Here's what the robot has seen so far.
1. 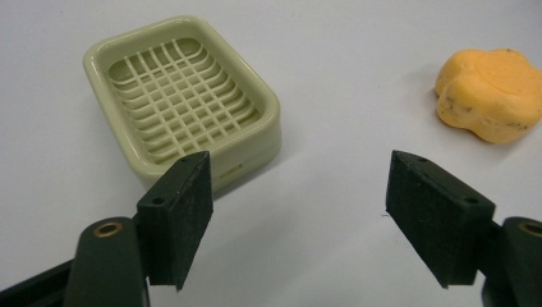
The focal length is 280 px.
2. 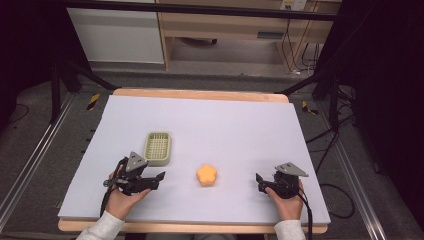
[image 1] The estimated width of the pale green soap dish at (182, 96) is eight centimetres.
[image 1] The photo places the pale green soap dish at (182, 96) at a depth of seventeen centimetres.
